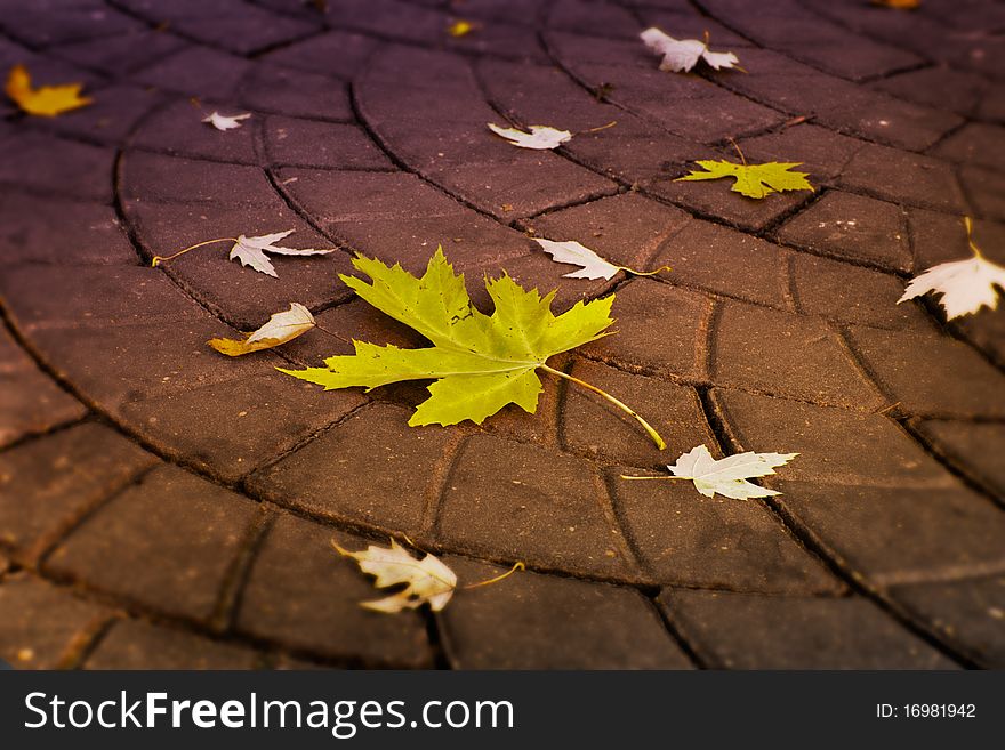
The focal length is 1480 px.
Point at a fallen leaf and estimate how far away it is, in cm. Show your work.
Pixel: (465, 344)
Edge pixels: (283, 371), (653, 429)
Span in the image = sqrt((653 - 283)^2 + (429 - 371)^2) = 375 px
Physical span ≈ 15.4 cm
Depth = focal length * physical span / span in the image = 1480 * 15.4 / 375 = 60.8 cm
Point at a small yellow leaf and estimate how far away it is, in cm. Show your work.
Pixel: (268, 332)
Edge pixels: (219, 352), (312, 315)
Span in the image = sqrt((312 - 219)^2 + (352 - 315)^2) = 100 px
Physical span ≈ 4.2 cm
Depth = focal length * physical span / span in the image = 1480 * 4.2 / 100 = 62.2 cm
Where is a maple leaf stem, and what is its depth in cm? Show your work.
Pixel: (614, 402)
Edge pixels: (543, 364), (666, 443)
Span in the image = sqrt((666 - 543)^2 + (443 - 364)^2) = 146 px
Physical span ≈ 5.7 cm
Depth = focal length * physical span / span in the image = 1480 * 5.7 / 146 = 57.8 cm
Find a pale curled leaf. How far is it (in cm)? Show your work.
Pixel: (729, 472)
Edge pixels: (669, 470), (795, 457)
Span in the image = sqrt((795 - 669)^2 + (470 - 457)^2) = 127 px
Physical span ≈ 4.9 cm
Depth = focal length * physical span / span in the image = 1480 * 4.9 / 127 = 57.1 cm
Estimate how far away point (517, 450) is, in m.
0.578
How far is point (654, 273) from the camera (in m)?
0.686
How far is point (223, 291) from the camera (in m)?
0.660
